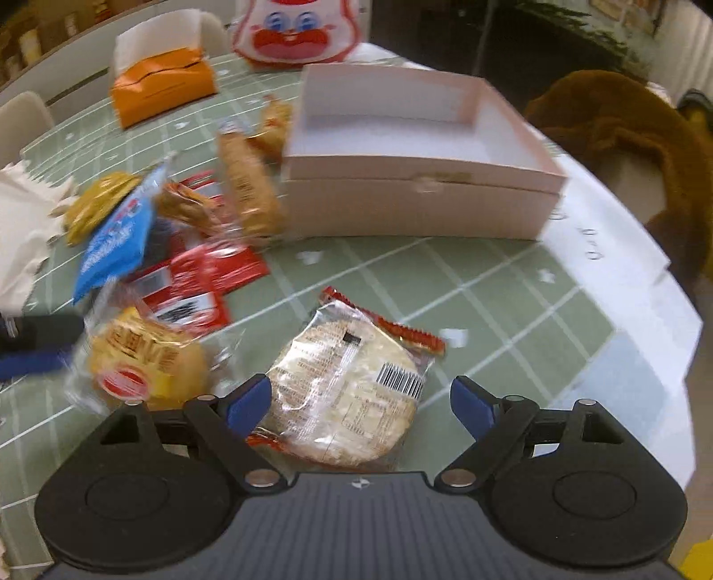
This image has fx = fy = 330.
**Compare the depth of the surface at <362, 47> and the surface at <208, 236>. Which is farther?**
the surface at <362, 47>

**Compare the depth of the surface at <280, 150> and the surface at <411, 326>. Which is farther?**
the surface at <280, 150>

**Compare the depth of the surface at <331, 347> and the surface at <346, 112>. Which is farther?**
the surface at <346, 112>

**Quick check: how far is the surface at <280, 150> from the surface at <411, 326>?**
~7.5 in

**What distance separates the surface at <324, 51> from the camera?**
~16.4 in

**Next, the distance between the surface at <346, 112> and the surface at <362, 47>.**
~12.3 in

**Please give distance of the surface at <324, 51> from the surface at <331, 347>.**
~19.7 in

